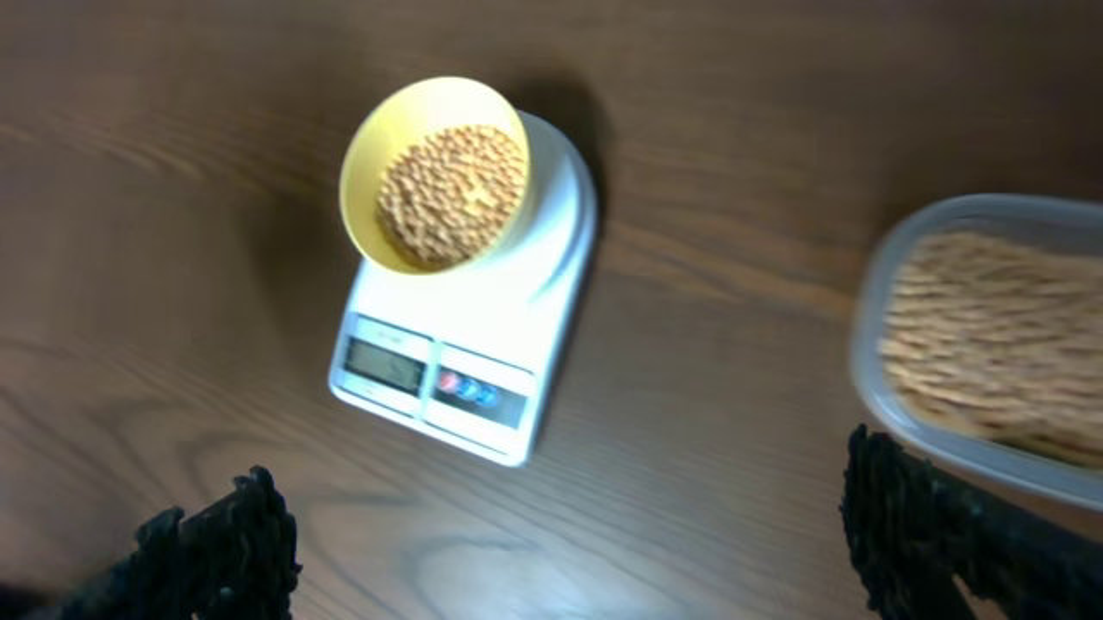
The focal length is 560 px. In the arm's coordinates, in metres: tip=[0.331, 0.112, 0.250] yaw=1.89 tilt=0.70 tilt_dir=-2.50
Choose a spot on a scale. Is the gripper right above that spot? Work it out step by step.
Scale: at (450, 341)
Spot straight below the gripper: (658, 459)
Offset right in the picture: about -0.128 m
Offset up in the picture: about 0.072 m
Picture right, in the arm's axes = (cos(yaw), sin(yaw)) = (cos(1.89), sin(1.89)) = (-0.314, 0.949)
Picture up, in the arm's axes = (-sin(yaw), cos(yaw)) = (-0.949, -0.314)
Move = offset right * picture right + offset up * picture up = -0.128 * (-0.314, 0.949) + 0.072 * (-0.949, -0.314) = (-0.028, -0.144) m
Goal = tip + move = (0.331, 0.112) + (-0.028, -0.144) = (0.303, -0.032) m
Length of the move = sqrt((-0.028)^2 + (-0.144)^2) = 0.147 m
Lined up (within 0.02 m)? 0.147 >= 0.02, so no
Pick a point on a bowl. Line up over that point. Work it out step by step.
Bowl: at (438, 104)
Spot straight below the gripper: (658, 459)
Offset right in the picture: about -0.115 m
Offset up in the picture: about 0.206 m
Picture right, in the arm's axes = (cos(yaw), sin(yaw)) = (cos(1.89), sin(1.89)) = (-0.314, 0.949)
Picture up, in the arm's axes = (-sin(yaw), cos(yaw)) = (-0.949, -0.314)
Move = offset right * picture right + offset up * picture up = -0.115 * (-0.314, 0.949) + 0.206 * (-0.949, -0.314) = (-0.159, -0.174) m
Goal = tip + move = (0.331, 0.112) + (-0.159, -0.174) = (0.172, -0.062) m
Length of the move = sqrt((-0.159)^2 + (-0.174)^2) = 0.236 m
Already lined up (within 0.02 m)? 0.236 >= 0.02, so no
